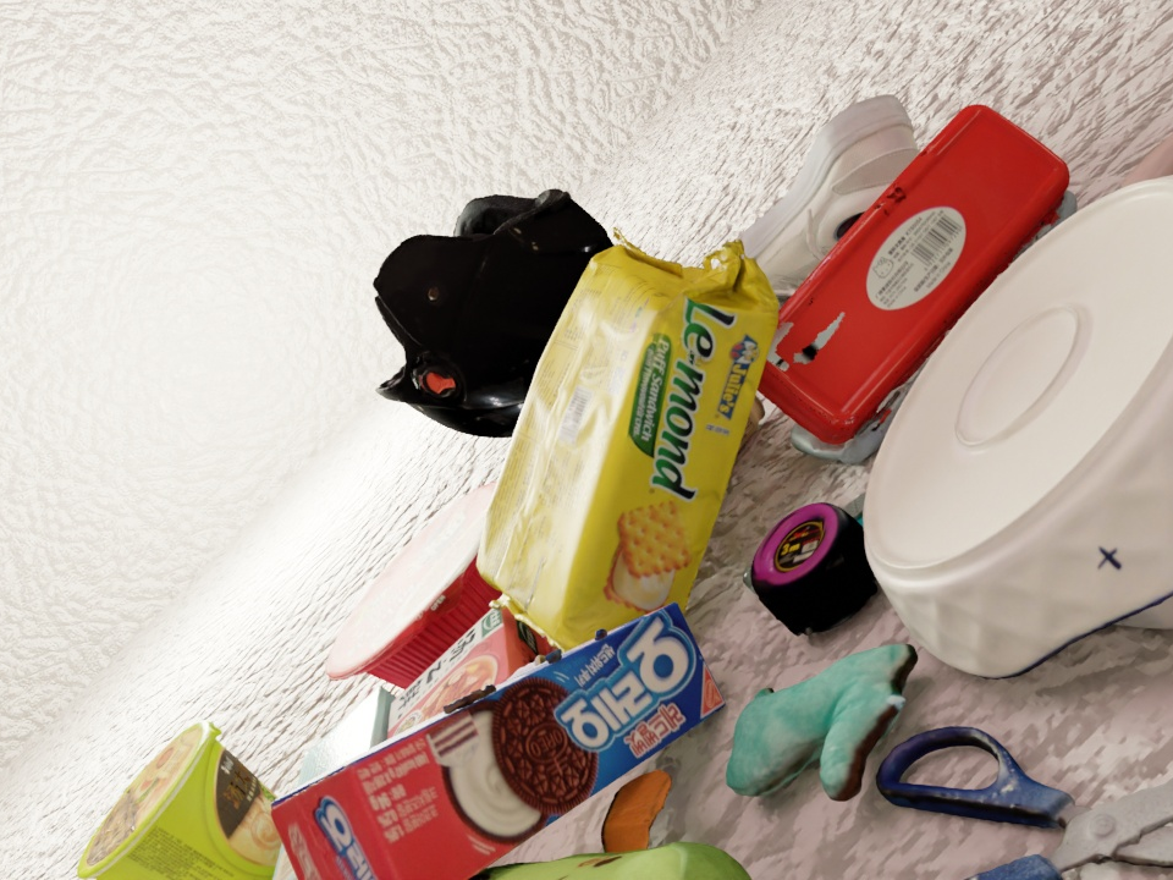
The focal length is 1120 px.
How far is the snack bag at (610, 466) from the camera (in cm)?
62.6
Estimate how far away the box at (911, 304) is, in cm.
63.2
